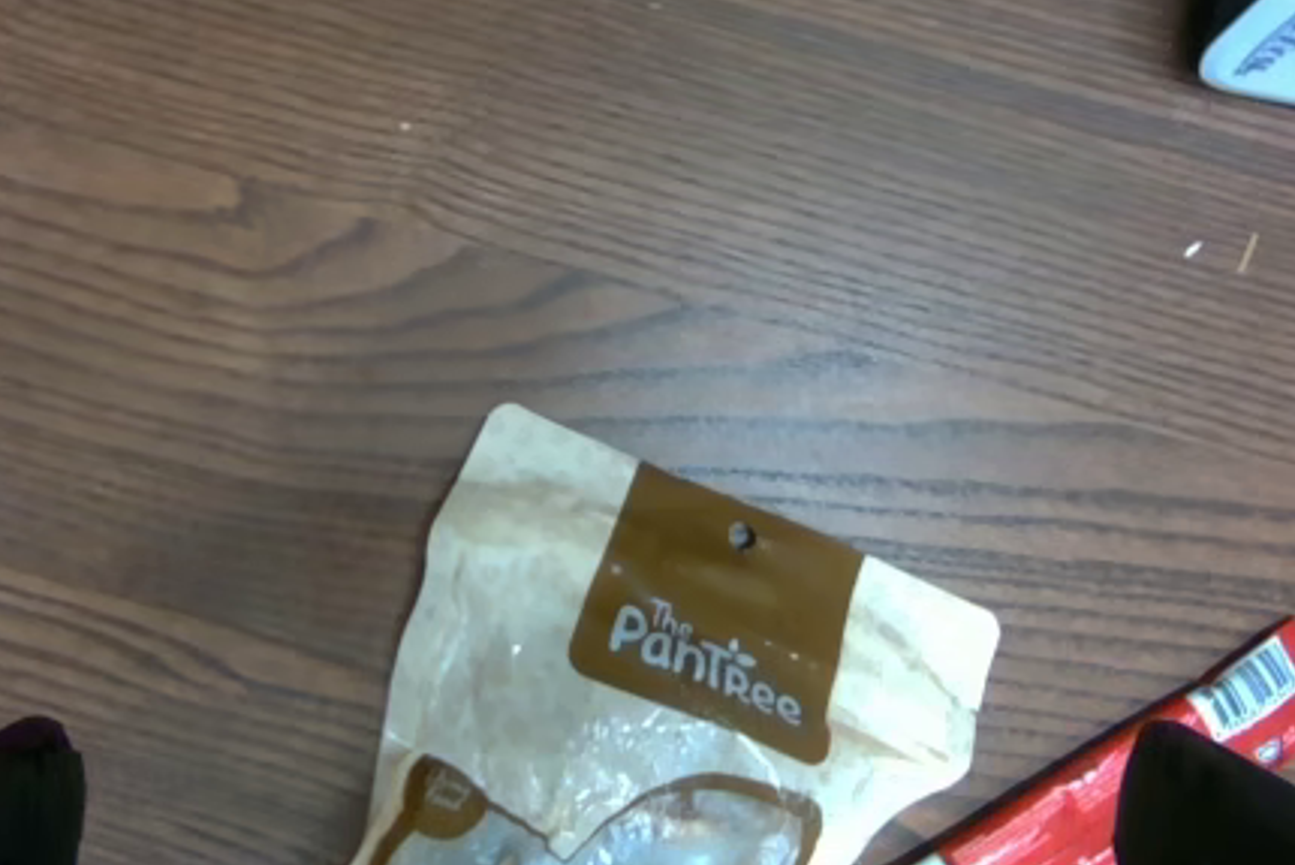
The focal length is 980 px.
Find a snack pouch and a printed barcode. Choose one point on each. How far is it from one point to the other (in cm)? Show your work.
Snack pouch: at (688, 685), depth ≈ 24.3 cm
Printed barcode: at (1236, 700), depth ≈ 27.3 cm
Gap across the image ≈ 15.8 cm
Depth gap = 27.3 − 24.3 = 3.0 cm
Straight-line distance = √(gap across the image² + depth gap²) = √(15.8² + 3.0²) = 16.1 cm
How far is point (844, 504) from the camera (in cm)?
28.1
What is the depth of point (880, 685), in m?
0.262
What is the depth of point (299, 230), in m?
0.282
